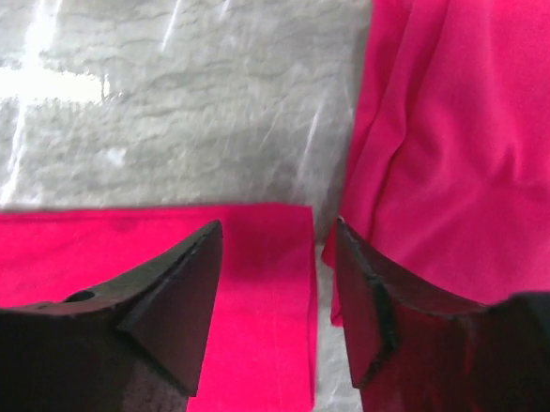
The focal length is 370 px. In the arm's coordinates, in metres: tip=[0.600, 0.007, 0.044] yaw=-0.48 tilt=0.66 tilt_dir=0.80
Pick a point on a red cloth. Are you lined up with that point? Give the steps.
Red cloth: pixel (39, 256)
Spot straight below the gripper: (267, 212)
Gap right in the image ~ -0.099 m
Gap up in the image ~ -0.012 m
Image right, in the arm's axes = (cos(yaw), sin(yaw)) = (cos(-0.48), sin(-0.48)) = (0.887, -0.462)
Image up, in the arm's axes = (-sin(yaw), cos(yaw)) = (0.462, 0.887)
Move = gap right * image right + gap up * image up = -0.099 * (0.887, -0.462) + (-0.012) * (0.462, 0.887) = (-0.093, 0.035) m
Target = tip + move = (0.600, 0.007) + (-0.093, 0.035) = (0.507, 0.042) m
Distance to move = sqrt((-0.093)**2 + 0.035**2) = 0.099 m
Lined up (within 0.02 m)? 0.099 >= 0.02, so no
